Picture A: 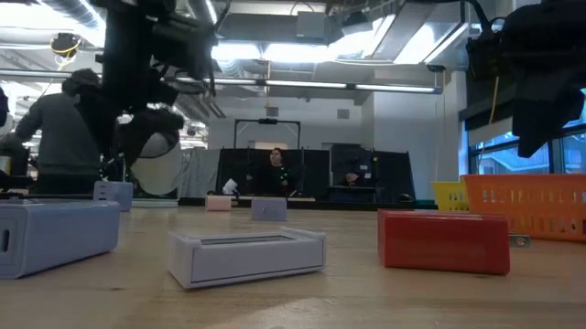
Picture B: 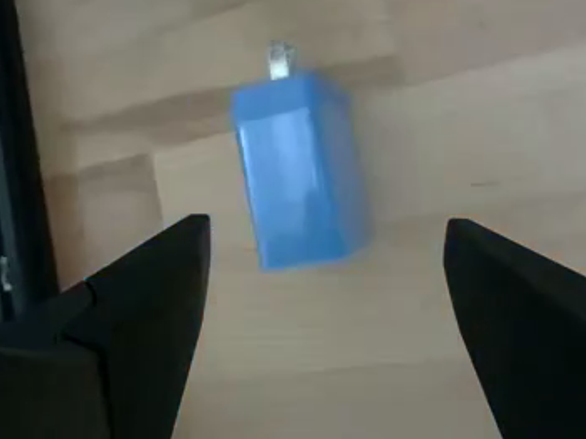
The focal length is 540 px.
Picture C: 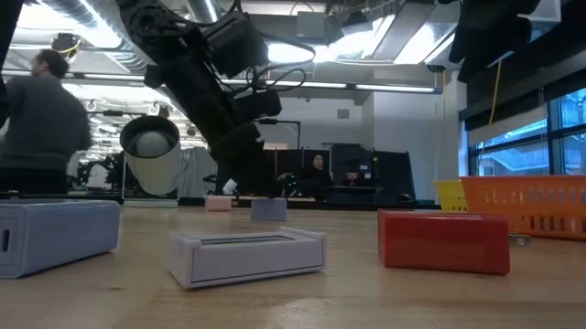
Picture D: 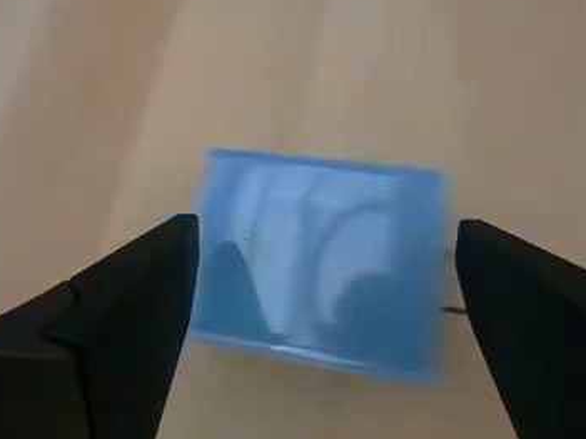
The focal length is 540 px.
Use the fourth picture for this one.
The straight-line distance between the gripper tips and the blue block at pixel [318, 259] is 0.3 inches.
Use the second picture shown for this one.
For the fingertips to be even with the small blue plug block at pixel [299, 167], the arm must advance 1.8 inches.
